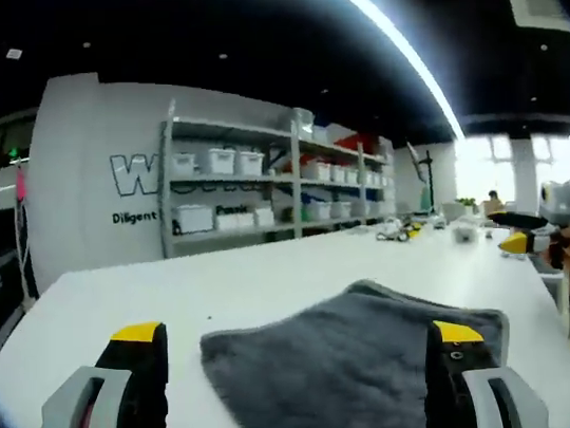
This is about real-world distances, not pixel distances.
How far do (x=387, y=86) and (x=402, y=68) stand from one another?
1.760ft

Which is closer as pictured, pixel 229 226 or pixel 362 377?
pixel 362 377

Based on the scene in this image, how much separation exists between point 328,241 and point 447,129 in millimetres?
5177

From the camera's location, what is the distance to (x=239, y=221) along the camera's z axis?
259.0 centimetres

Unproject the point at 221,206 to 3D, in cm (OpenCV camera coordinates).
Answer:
(-82.0, -10.0, 280.3)

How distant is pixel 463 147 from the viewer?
13.305 feet

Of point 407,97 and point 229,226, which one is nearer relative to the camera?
point 229,226

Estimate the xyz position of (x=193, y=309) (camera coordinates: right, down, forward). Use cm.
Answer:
(-18.7, 18.9, 39.8)

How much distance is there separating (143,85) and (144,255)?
210.0 cm

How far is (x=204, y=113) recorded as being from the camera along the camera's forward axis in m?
2.639

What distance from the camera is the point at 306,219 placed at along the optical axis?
11.014 feet

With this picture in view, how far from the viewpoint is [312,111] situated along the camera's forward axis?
383.2 cm

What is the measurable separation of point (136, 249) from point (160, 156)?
3.595 feet

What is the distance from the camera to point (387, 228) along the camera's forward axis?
3.672 feet

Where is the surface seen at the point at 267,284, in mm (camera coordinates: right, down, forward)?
(-45, 178, 546)

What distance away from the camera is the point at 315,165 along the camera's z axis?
3127 millimetres

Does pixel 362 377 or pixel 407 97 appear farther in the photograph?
pixel 407 97

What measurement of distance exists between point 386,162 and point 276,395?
16.442 feet

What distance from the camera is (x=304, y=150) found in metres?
3.404

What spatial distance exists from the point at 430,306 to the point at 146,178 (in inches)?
106.07

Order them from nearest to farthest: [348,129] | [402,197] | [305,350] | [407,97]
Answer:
[305,350] < [407,97] < [348,129] < [402,197]

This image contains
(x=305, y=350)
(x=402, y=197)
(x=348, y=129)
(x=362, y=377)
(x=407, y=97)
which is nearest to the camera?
(x=362, y=377)

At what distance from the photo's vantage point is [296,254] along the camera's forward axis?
2.911 ft
